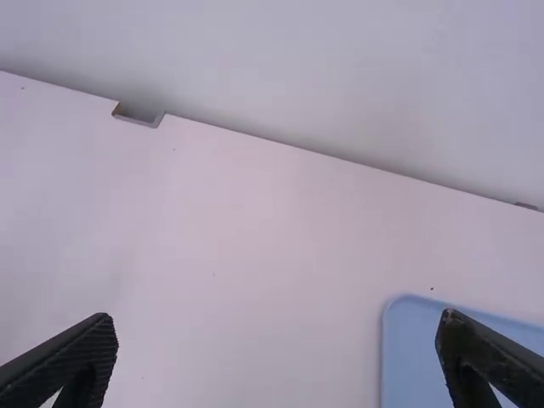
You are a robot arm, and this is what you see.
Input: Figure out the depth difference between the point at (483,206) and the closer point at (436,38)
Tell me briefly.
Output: About 0.133 meters further away.
